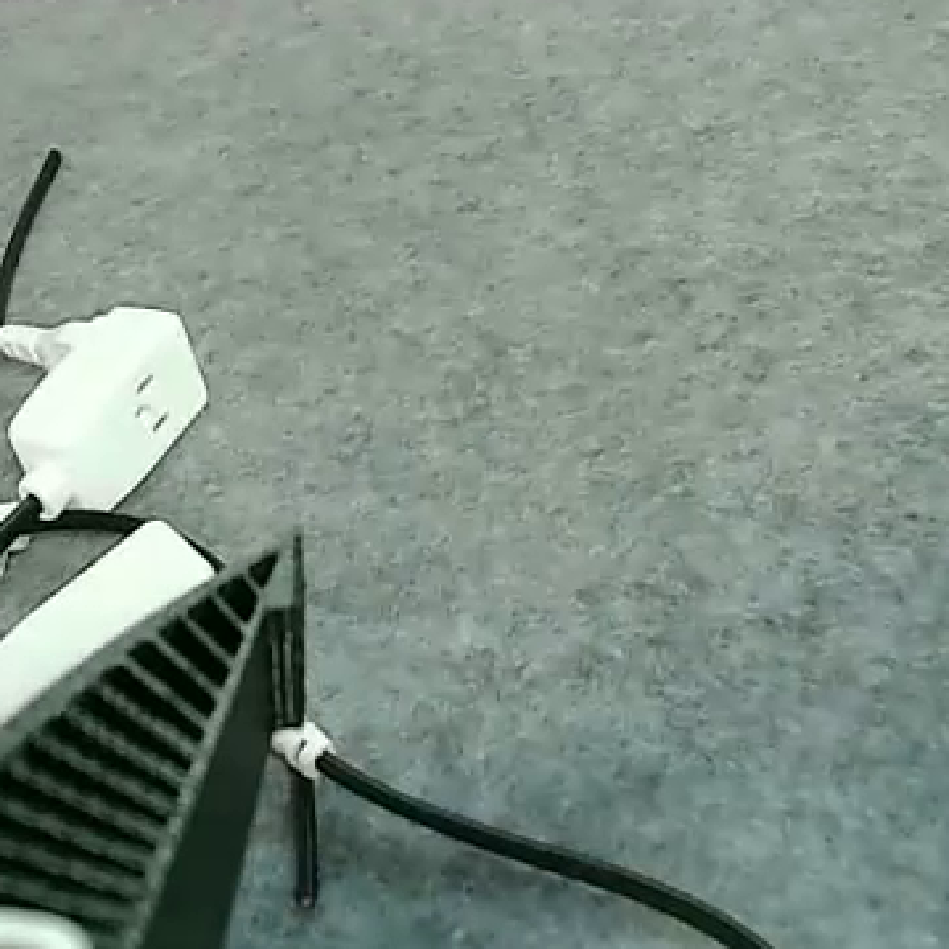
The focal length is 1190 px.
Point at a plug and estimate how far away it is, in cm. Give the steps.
Position in the image: (107, 413)
Edges: (38, 498), (180, 321)
Size in the image = sqrt((180 - 38)**2 + (498 - 321)**2) = 227 px
True size ~ 5.4 cm
Distance from the camera = focal length * true size / size in the image = 1190 * 5.4 / 227 = 28.3 cm
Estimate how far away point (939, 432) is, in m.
0.24
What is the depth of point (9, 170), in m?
0.41
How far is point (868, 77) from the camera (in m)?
0.33
